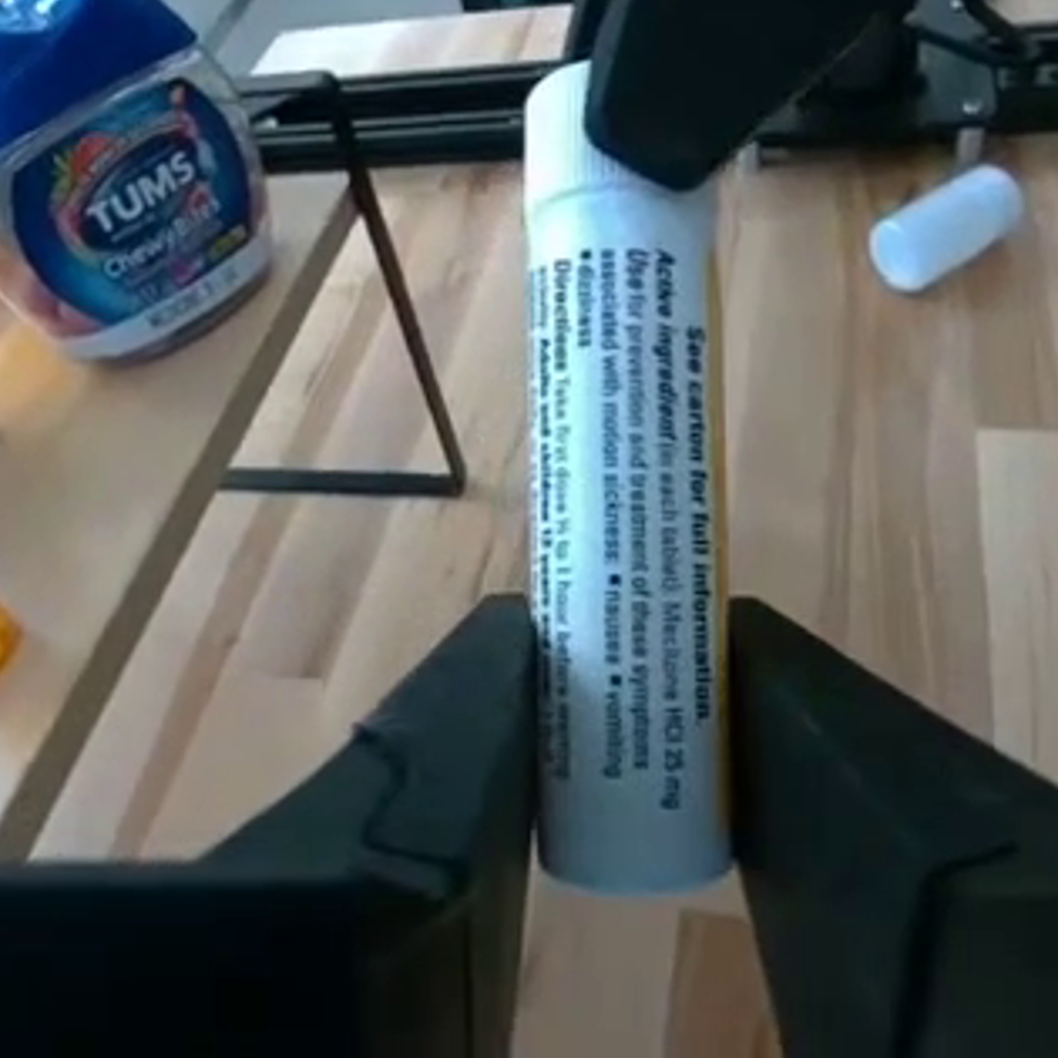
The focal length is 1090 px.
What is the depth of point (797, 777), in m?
0.082
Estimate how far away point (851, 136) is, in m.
0.545
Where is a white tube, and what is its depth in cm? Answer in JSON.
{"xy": [623, 233], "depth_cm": 10.3}
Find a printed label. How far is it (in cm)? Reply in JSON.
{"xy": [129, 199], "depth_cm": 26.3}
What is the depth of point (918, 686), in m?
0.346
